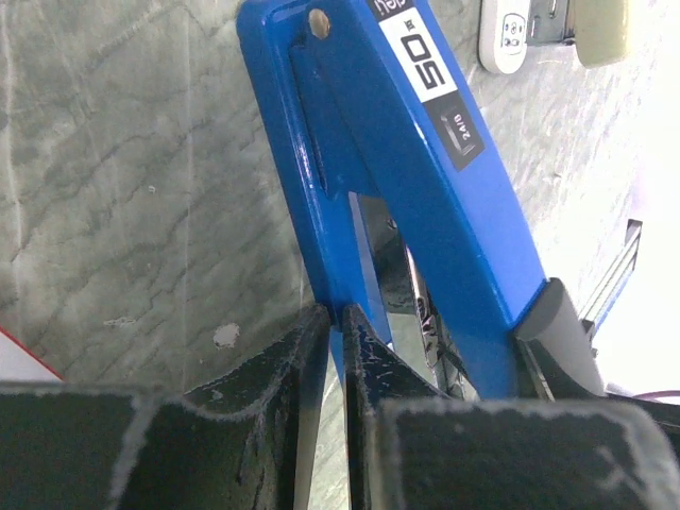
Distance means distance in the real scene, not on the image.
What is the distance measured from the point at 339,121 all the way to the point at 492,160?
0.038 m

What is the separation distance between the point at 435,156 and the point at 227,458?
2.81 inches

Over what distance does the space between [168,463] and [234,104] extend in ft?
0.292

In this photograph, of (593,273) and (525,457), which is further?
(593,273)

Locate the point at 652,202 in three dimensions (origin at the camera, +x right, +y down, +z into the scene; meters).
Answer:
(0.373, -0.063, 0.536)

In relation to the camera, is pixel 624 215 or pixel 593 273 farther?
pixel 624 215

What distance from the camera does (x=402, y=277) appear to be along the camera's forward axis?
145 millimetres

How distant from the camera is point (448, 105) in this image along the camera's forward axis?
10.0cm

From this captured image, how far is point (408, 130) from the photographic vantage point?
0.096 m

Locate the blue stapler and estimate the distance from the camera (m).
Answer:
(408, 159), 0.099 m

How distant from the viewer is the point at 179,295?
0.367ft

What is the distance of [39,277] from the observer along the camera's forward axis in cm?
8.8

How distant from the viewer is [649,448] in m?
0.032

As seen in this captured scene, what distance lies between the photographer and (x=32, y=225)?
0.085 metres

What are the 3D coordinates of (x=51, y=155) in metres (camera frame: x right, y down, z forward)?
(-0.053, -0.018, 0.084)

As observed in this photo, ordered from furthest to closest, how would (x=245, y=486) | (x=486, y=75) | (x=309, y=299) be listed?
(x=486, y=75), (x=309, y=299), (x=245, y=486)

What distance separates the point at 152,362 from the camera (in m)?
0.111
